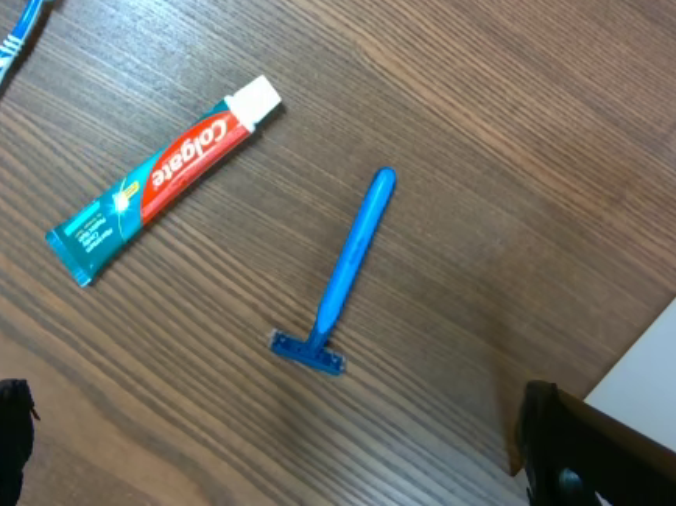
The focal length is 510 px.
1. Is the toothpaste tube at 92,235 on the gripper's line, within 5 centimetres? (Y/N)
N
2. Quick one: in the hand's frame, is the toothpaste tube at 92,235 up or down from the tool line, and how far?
down: 4.7 centimetres
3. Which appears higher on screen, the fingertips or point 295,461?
the fingertips
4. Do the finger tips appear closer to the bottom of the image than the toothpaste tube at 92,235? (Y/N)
Y
